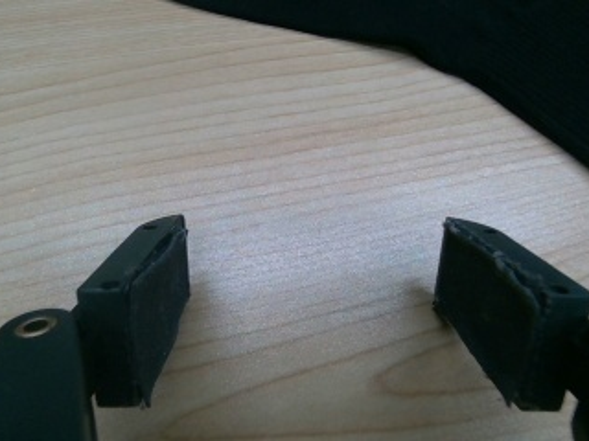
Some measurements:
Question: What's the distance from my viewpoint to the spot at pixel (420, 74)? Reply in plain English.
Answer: 15.0 centimeters, roughly.

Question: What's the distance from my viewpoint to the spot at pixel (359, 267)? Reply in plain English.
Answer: 11.1 centimeters, roughly.

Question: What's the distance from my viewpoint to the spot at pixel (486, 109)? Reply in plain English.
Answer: 14.3 centimeters, roughly.

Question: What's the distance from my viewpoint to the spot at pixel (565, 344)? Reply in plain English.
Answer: 6.4 centimeters, roughly.

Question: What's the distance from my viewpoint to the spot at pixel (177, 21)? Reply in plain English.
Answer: 15.9 centimeters, roughly.

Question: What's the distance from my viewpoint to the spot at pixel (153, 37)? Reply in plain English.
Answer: 15.4 centimeters, roughly.

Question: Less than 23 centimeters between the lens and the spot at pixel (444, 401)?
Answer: Yep

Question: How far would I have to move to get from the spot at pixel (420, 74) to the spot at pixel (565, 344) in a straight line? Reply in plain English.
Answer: Roughly 11.3 centimeters.

